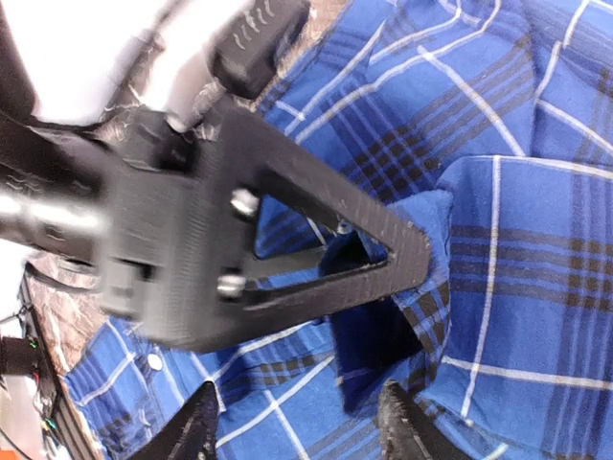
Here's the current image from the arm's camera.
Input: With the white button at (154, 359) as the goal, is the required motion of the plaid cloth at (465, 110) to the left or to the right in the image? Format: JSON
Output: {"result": "left"}
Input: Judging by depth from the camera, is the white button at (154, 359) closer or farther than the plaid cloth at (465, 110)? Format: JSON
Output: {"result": "farther"}
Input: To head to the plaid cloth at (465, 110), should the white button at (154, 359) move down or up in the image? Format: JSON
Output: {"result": "up"}
